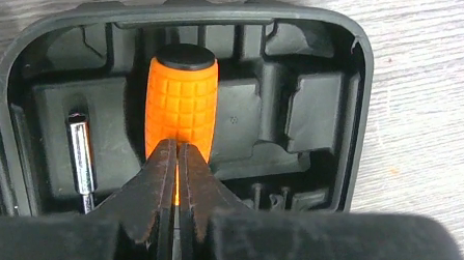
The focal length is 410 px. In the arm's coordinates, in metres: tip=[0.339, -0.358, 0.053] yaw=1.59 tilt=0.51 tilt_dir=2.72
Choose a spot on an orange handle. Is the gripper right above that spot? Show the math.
Orange handle: at (182, 95)
Where the gripper would land: (155, 104)
Gap right in the image ≈ 0.001 m
Gap up in the image ≈ 0.023 m
Image right, in the arm's axes = (cos(yaw), sin(yaw)) = (cos(1.59), sin(1.59)) = (-0.019, 1.000)
Image up, in the arm's axes = (-sin(yaw), cos(yaw)) = (-1.000, -0.019)
Move = gap right × image right + gap up × image up = 0.001 × (-0.019, 1.000) + 0.023 × (-1.000, -0.019) = (-0.023, 0.001) m
Goal = tip + move = (0.339, -0.358) + (-0.023, 0.001) = (0.316, -0.357) m
Length of the move = √((-0.023)² + 0.001²) = 0.023 m
Lined up (within 0.02 m)? 0.023 ≥ 0.02, so no
